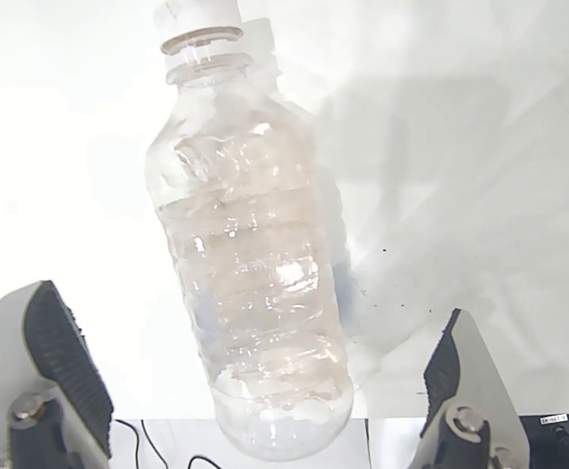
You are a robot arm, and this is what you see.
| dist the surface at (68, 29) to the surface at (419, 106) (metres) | 0.161 |
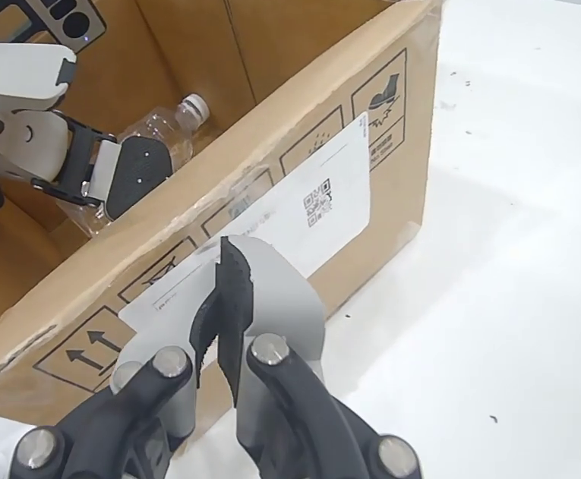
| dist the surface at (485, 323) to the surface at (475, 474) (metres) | 0.087 |
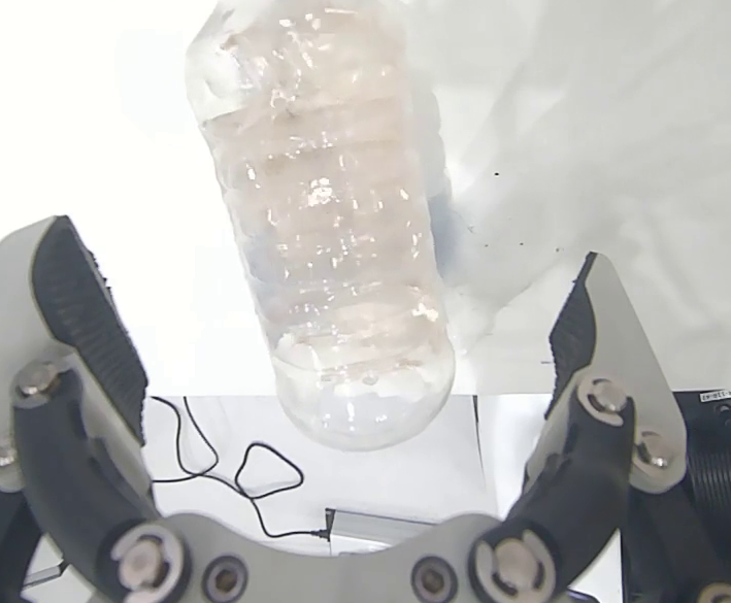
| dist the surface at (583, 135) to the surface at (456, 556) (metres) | 0.151 |
